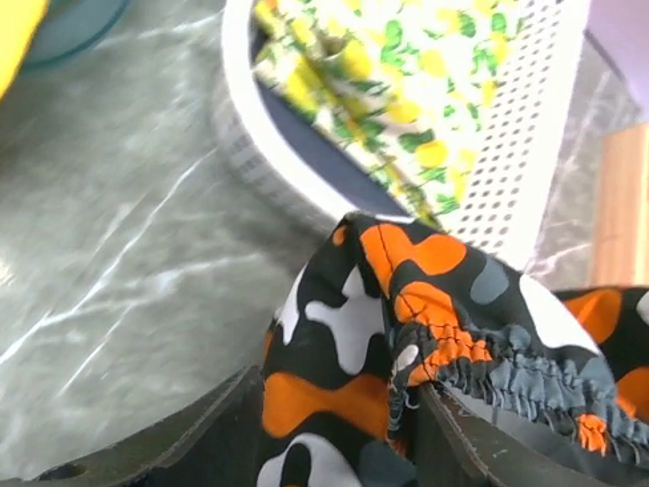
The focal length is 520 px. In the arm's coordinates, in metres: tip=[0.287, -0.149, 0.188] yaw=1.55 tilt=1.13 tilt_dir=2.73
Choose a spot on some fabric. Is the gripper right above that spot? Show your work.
Fabric: at (333, 435)
Spot straight below the gripper: (277, 378)
Error right in the image ≈ 0.012 m
Error up in the image ≈ -0.019 m
Image right, in the arm's axes = (cos(yaw), sin(yaw)) = (cos(1.55), sin(1.55)) = (0.021, 1.000)
Image up, in the arm's axes = (-sin(yaw), cos(yaw)) = (-1.000, 0.021)
Move = error right × image right + error up × image up = 0.012 × (0.021, 1.000) + (-0.019) × (-1.000, 0.021) = (0.019, 0.012) m
New position = tip + move = (0.287, -0.149) + (0.019, 0.012) = (0.306, -0.137) m
Length of the move = √(0.019² + 0.012²) = 0.022 m
Lined up (within 0.02 m)? 0.022 ≥ 0.02, so no
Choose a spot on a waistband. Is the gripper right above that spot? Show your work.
Waistband: at (519, 375)
Spot straight below the gripper: (277, 378)
Error right in the image ≈ 0.033 m
Error up in the image ≈ 0.002 m
Image right, in the arm's axes = (cos(yaw), sin(yaw)) = (cos(1.55), sin(1.55)) = (0.021, 1.000)
Image up, in the arm's axes = (-sin(yaw), cos(yaw)) = (-1.000, 0.021)
Move = error right × image right + error up × image up = 0.033 × (0.021, 1.000) + 0.002 × (-1.000, 0.021) = (-0.001, 0.033) m
New position = tip + move = (0.287, -0.149) + (-0.001, 0.033) = (0.286, -0.116) m
Length of the move = √((-0.001)² + 0.033²) = 0.033 m
Lined up (within 0.02 m)? 0.033 ≥ 0.02, so no
